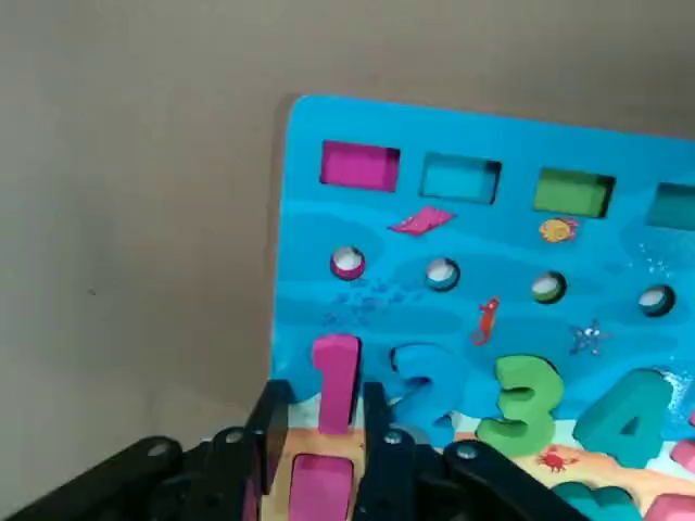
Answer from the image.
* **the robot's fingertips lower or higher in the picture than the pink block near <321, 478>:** Higher.
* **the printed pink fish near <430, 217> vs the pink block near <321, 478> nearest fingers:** The pink block.
